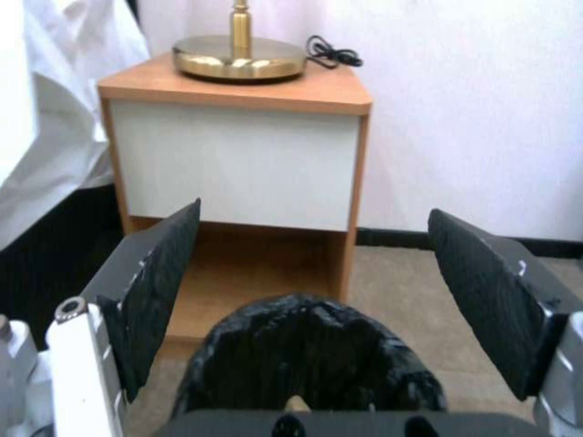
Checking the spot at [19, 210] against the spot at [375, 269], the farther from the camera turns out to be the spot at [375, 269].
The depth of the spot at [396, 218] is 36 in.
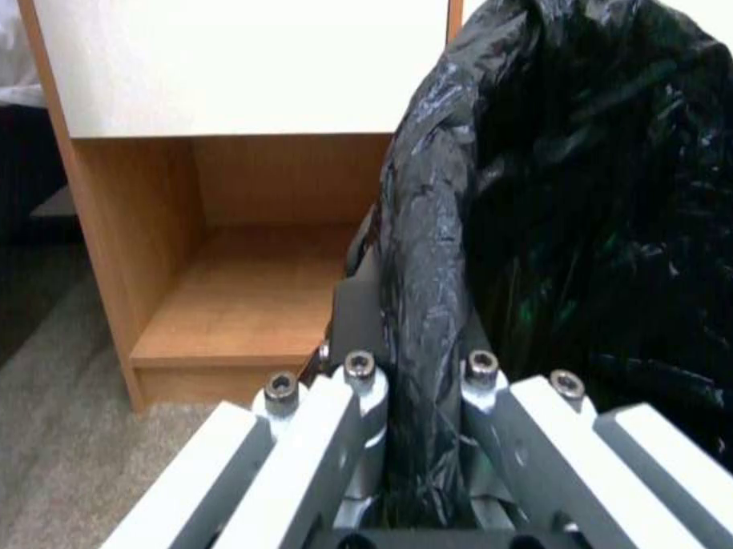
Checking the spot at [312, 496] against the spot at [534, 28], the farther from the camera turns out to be the spot at [534, 28].
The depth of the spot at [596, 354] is 8 in.
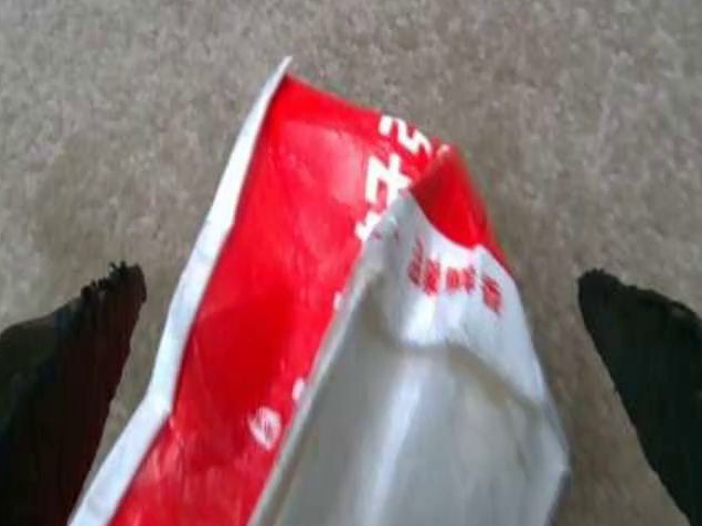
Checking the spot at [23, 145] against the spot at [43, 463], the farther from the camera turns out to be the spot at [23, 145].
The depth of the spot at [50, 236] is 6 in.
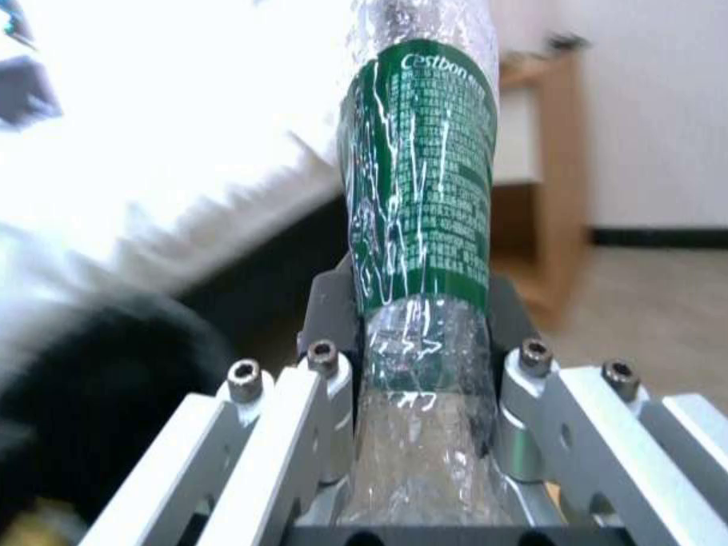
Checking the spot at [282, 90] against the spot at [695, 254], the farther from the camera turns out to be the spot at [695, 254].
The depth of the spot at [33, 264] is 20 in.
